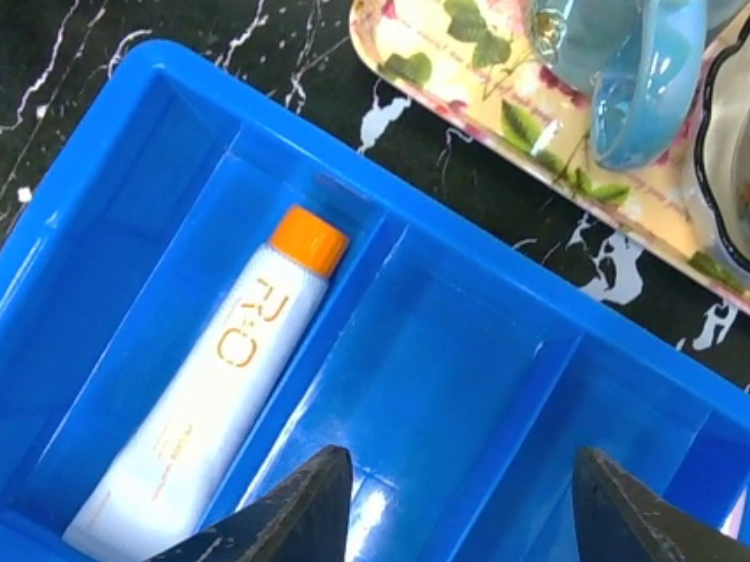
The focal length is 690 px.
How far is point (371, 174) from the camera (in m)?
0.220
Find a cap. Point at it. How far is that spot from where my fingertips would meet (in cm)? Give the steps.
Where the fingertips would meet: at (464, 467), depth ≈ 14.9 cm
Cap: at (302, 237), depth ≈ 26.7 cm
Forward = object depth − fingertip depth = 26.7 − 14.9 = 11.8 cm
Right of the fingertips ≈ -6.4 cm
Down from the fingertips ≈ -7.4 cm
Total distance = √(forward² + right² + down²) = √(11.8² + (-6.4)² + (-7.4)²) = 15.3 cm
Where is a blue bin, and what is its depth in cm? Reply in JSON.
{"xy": [452, 362], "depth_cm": 30.3}
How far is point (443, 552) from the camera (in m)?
0.265
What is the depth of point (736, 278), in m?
0.301
